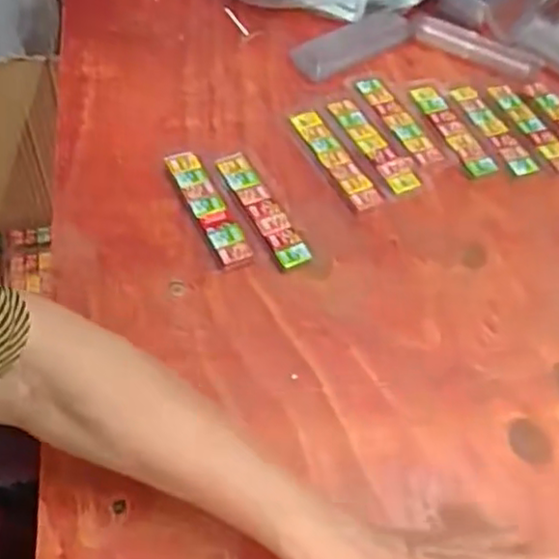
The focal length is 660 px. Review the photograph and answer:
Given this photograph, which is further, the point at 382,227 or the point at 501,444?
the point at 382,227

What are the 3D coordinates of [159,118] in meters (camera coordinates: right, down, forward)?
(-0.108, -0.146, 0.596)

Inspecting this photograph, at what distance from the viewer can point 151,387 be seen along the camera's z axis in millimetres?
337

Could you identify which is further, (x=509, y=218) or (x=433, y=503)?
(x=509, y=218)

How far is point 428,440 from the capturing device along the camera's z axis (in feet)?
1.42

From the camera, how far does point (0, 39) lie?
0.95 meters

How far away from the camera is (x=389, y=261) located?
0.51m

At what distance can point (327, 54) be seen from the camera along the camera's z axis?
638 millimetres

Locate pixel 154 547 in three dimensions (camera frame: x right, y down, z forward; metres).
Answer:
(-0.072, 0.155, 0.380)

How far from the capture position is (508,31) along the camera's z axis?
679 mm

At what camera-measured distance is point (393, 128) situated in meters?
0.59

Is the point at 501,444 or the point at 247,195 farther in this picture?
the point at 247,195

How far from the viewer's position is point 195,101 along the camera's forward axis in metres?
0.61

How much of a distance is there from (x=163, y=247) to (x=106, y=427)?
19.6 centimetres

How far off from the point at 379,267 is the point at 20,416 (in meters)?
0.28

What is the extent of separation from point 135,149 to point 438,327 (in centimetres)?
29.6

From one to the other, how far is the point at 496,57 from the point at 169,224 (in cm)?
40.0

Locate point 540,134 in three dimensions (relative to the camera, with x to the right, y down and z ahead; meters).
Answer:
(0.241, -0.134, 0.604)

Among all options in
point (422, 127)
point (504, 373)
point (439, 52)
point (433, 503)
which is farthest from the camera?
point (439, 52)

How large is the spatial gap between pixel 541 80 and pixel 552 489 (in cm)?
41.2

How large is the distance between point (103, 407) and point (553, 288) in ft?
1.18

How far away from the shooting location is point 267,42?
0.69m

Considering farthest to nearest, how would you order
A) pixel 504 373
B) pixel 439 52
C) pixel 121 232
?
pixel 439 52 → pixel 121 232 → pixel 504 373
